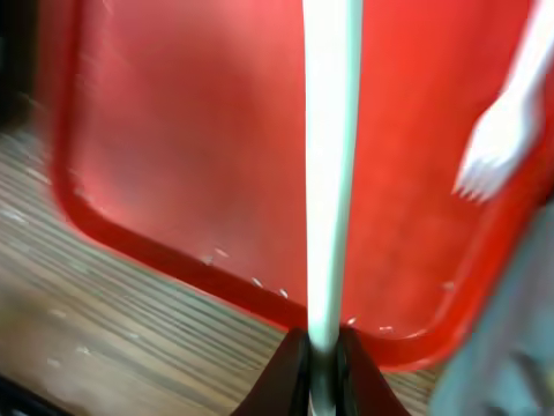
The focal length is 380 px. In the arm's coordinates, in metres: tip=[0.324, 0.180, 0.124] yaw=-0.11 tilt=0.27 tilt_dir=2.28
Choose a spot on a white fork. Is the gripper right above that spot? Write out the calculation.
White fork: at (504, 131)
Going straight down, the gripper lands at: (319, 344)
Gap right in the image ≈ 0.070 m
Gap up in the image ≈ 0.048 m
Image right, in the arm's axes = (cos(yaw), sin(yaw)) = (cos(-0.11), sin(-0.11)) = (0.994, -0.110)
Image up, in the arm's axes = (-sin(yaw), cos(yaw)) = (0.110, 0.994)
Move = gap right × image right + gap up × image up = 0.070 × (0.994, -0.110) + 0.048 × (0.110, 0.994) = (0.075, 0.040) m
New position = tip + move = (0.324, 0.180) + (0.075, 0.040) = (0.399, 0.220) m
Distance to move = √(0.075² + 0.040²) = 0.085 m
Lined up (within 0.02 m)? 0.085 ≥ 0.02, so no
